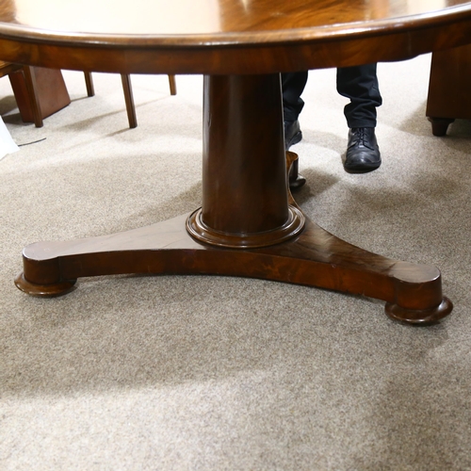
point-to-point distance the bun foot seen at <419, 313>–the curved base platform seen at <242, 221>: 0.4 meters
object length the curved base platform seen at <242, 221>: 0.8 meters
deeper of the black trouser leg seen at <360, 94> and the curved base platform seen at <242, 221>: the black trouser leg
